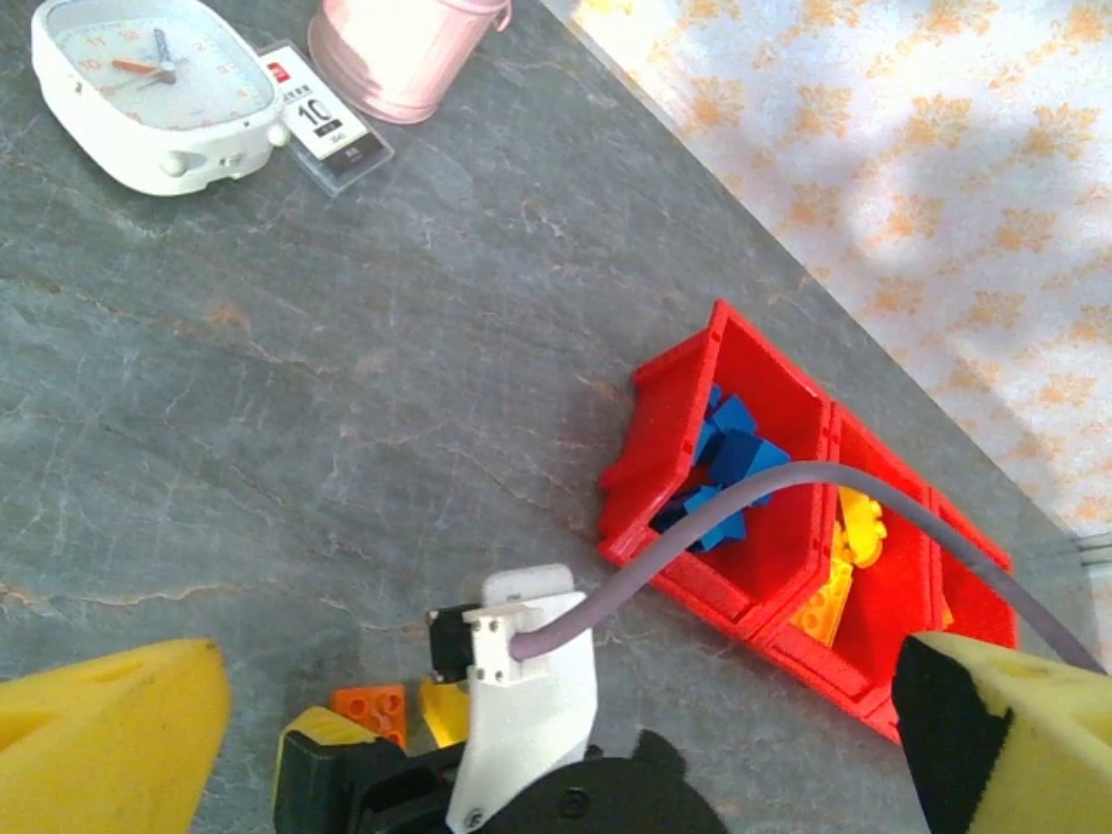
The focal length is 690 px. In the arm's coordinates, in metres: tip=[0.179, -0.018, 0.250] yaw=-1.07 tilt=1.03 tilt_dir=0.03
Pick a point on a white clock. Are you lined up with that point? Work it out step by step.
White clock: at (148, 89)
Spot straight below the gripper: (204, 706)
Gap right in the picture ≈ -0.079 m
Gap up in the picture ≈ 0.264 m
Picture right, in the arm's axes = (cos(yaw), sin(yaw)) = (cos(-1.07), sin(-1.07)) = (0.480, -0.877)
Picture up, in the arm's axes = (-sin(yaw), cos(yaw)) = (0.877, 0.480)
Move = gap right * picture right + gap up * picture up = -0.079 * (0.480, -0.877) + 0.264 * (0.877, 0.480) = (0.194, 0.196) m
New position = tip + move = (0.179, -0.018) + (0.194, 0.196) = (0.373, 0.178) m
Length of the move = sqrt(0.194^2 + 0.196^2) = 0.276 m
Lined up (within 0.02 m)? 0.276 >= 0.02, so no
